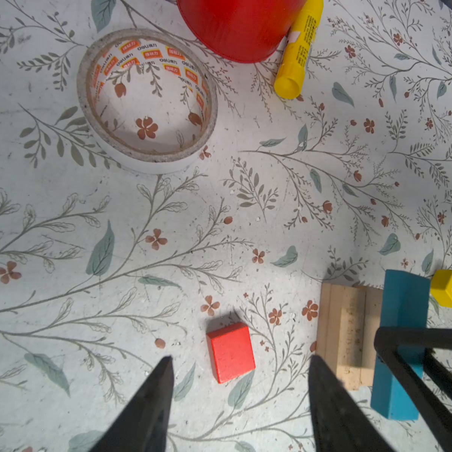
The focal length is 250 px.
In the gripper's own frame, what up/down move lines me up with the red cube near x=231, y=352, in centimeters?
7 centimeters down
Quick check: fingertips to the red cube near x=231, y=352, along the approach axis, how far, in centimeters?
6 centimeters
